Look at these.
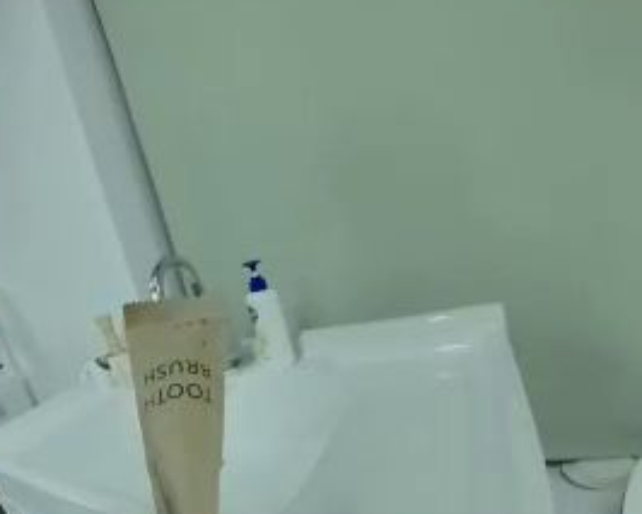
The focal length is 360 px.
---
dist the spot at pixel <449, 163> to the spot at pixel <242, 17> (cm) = 54.5
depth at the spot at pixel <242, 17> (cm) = 80.2
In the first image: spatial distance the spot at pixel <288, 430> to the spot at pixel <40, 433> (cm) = 52.9
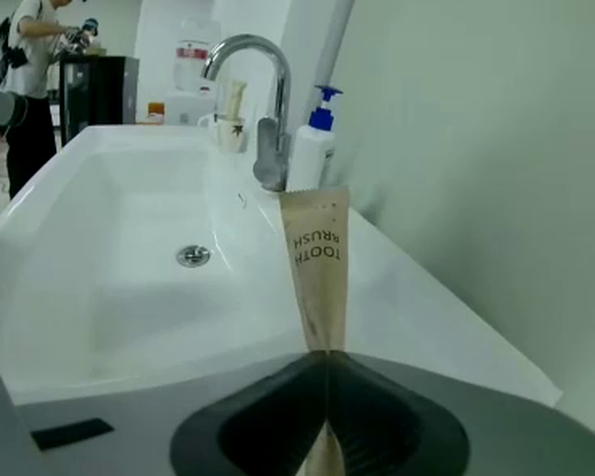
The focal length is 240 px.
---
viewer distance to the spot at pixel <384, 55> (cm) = 42.1
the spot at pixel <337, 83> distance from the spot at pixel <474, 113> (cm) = 39.8
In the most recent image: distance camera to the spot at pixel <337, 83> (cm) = 56.9
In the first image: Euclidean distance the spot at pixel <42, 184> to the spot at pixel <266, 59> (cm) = 73.3
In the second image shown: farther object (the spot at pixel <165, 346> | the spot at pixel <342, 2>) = spot at pixel <342, 2>
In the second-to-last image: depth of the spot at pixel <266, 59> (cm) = 80.1
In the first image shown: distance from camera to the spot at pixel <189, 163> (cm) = 90.5
